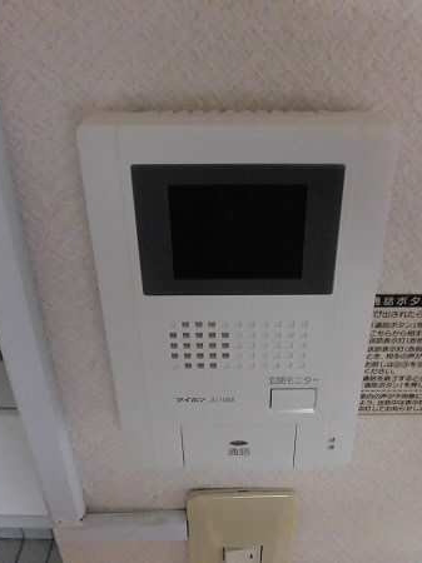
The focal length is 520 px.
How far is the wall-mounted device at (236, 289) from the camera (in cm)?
24.0
